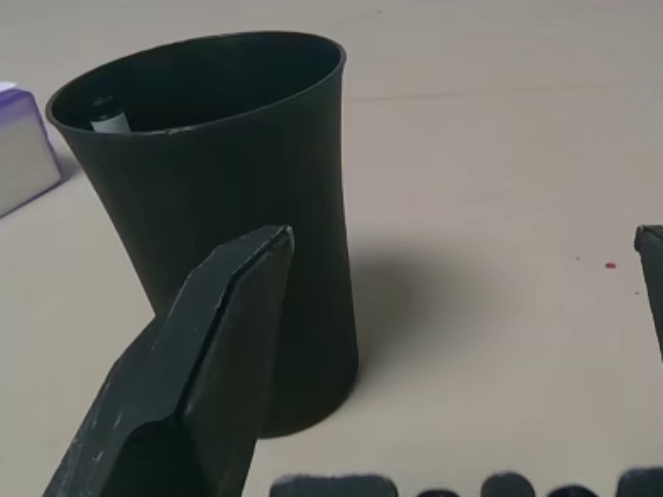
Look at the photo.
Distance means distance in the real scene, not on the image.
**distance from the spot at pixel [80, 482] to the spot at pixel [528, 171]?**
0.308 meters

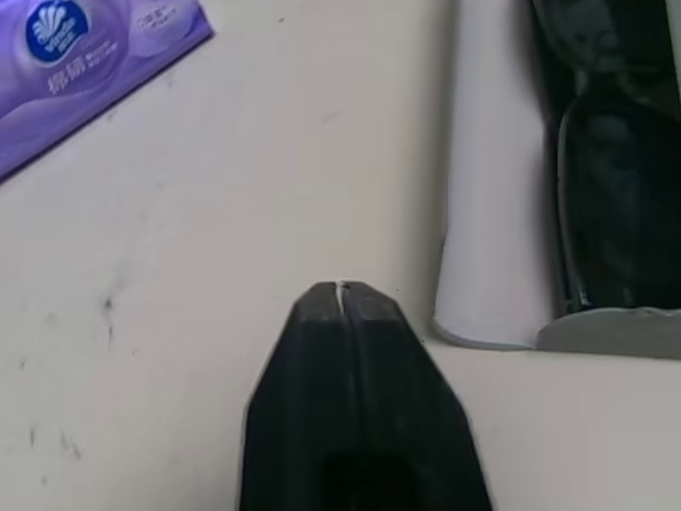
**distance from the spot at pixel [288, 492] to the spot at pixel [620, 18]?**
0.182 meters

